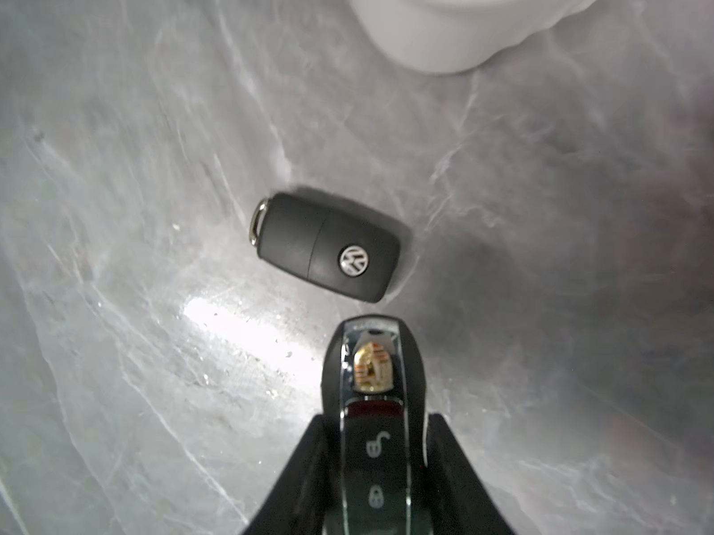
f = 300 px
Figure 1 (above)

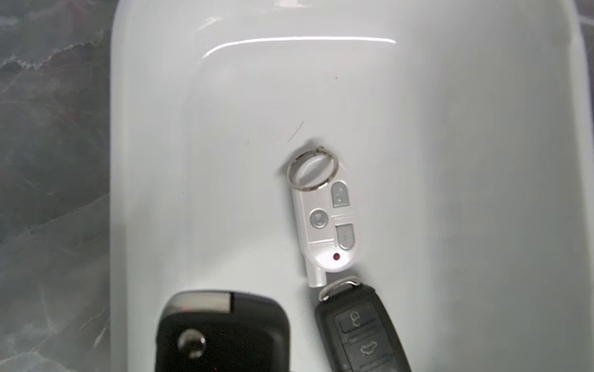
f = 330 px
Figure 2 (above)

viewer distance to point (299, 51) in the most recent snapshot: 187 millimetres
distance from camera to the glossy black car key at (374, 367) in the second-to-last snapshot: 80 millimetres
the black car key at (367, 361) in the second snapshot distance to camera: 162 millimetres
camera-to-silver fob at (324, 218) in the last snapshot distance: 176 millimetres
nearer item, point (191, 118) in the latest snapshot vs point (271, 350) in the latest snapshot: point (271, 350) in the latest snapshot
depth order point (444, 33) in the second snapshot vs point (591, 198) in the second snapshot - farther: point (444, 33) in the second snapshot
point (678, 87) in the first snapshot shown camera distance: 132 millimetres
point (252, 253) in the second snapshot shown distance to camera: 171 millimetres
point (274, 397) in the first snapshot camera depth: 154 millimetres
